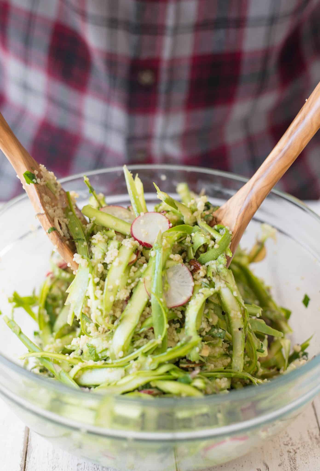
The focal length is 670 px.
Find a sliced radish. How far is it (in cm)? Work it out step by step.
Position in the image: (176, 286)
Edges: (149, 296), (191, 275)
Apparent size = sqrt((191 - 149)^2 + (296 - 275)^2) = 47 px
True size ≈ 3.4 cm
Depth = focal length * true size / apparent size = 670 * 3.4 / 47 = 48.5 cm
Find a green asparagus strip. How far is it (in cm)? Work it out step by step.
Position in the image: (158, 296)
Edges: (159, 231), (160, 352)
Apparent size = sqrt((160 - 159)^2 + (352 - 231)^2) = 121 px
True size ≈ 8.4 cm
Depth = focal length * true size / apparent size = 670 * 8.4 / 121 = 46.5 cm
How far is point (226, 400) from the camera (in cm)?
41.1
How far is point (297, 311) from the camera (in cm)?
61.0
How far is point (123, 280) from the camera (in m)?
0.484
